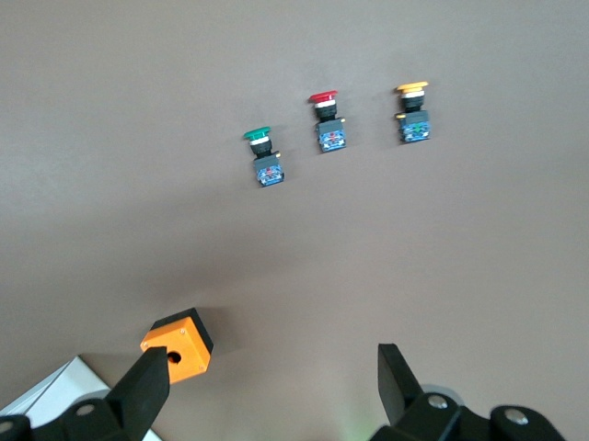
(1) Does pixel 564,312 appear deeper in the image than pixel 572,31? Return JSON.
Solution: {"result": true}
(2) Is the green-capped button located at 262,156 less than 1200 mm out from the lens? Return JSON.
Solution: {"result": true}
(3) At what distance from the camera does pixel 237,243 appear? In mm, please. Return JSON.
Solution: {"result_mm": 538}
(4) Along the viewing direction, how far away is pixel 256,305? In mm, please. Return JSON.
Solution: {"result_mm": 566}
